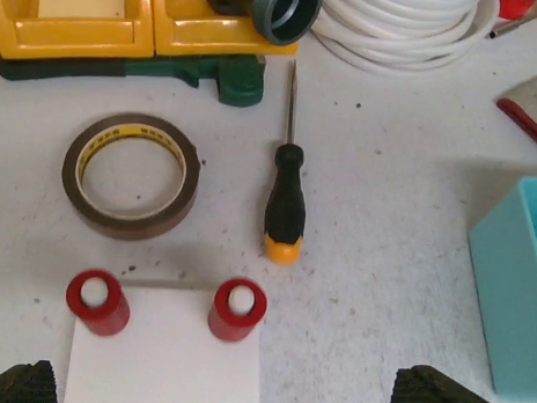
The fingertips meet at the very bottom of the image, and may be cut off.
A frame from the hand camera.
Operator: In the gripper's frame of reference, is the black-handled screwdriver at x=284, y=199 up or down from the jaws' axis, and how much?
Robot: 47 millimetres down
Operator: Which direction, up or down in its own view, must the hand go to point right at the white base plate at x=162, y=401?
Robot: Down
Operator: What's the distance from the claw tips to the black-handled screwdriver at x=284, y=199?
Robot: 240 millimetres
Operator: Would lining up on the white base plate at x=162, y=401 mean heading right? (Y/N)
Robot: N
